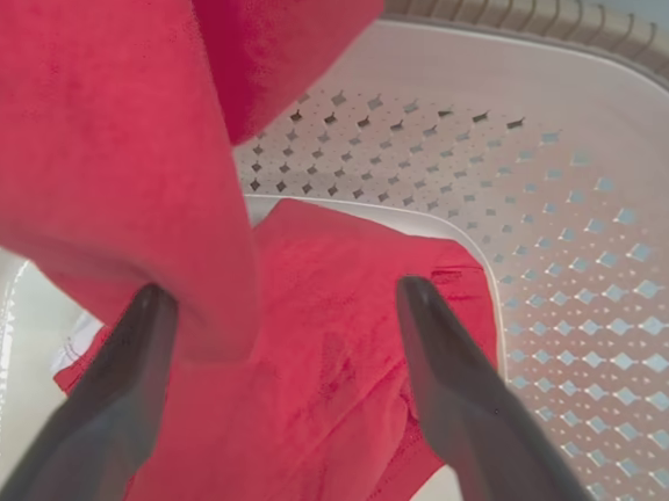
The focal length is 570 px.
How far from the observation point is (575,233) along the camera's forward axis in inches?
7.17

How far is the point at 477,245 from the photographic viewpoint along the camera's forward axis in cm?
21.4

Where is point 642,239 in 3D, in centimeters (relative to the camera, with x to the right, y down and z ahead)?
(8.5, -0.3, 16.4)

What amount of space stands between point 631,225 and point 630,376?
0.139 ft

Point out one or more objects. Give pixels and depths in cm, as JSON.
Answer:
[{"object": "perforated cream basket", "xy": [583, 253], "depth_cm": 18.1}]

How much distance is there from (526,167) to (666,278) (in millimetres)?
52

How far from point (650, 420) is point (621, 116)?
8.3 centimetres

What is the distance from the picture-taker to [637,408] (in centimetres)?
16.4

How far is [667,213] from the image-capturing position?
15.8cm

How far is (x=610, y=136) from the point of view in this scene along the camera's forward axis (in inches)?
6.46

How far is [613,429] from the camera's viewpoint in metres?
0.170

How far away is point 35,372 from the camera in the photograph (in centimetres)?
20.3

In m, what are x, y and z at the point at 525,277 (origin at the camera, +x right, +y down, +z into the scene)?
(0.064, 0.009, 0.199)

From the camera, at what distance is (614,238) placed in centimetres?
17.1
